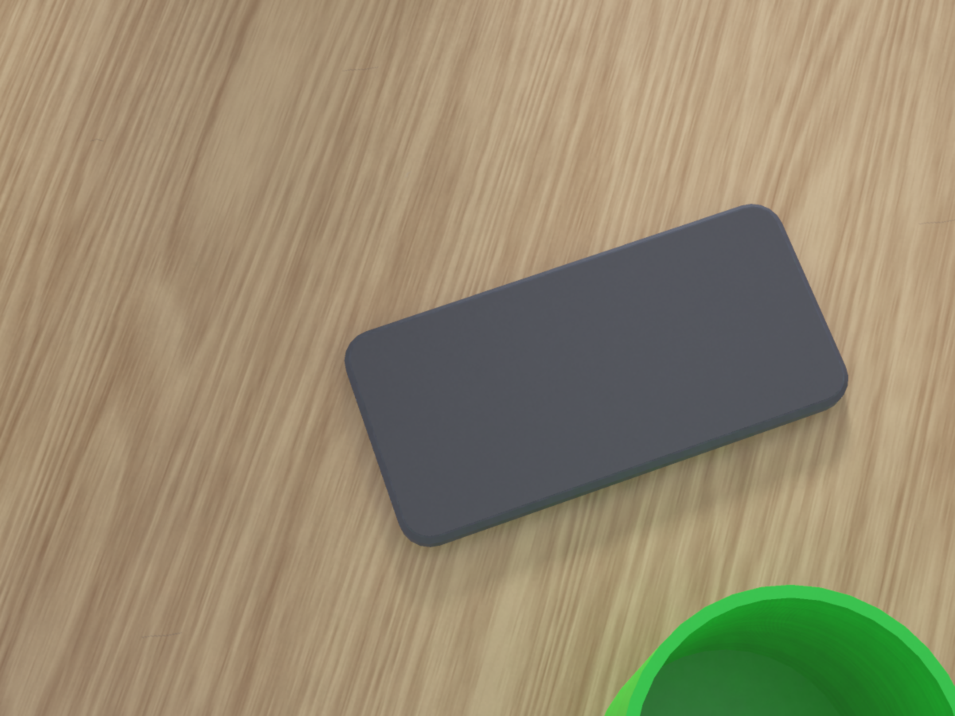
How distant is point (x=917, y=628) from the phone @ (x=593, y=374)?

121 mm

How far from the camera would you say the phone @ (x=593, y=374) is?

474 mm

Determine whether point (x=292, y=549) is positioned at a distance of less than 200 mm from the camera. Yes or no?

No

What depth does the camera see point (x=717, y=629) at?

399 mm

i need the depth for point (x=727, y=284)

483 mm

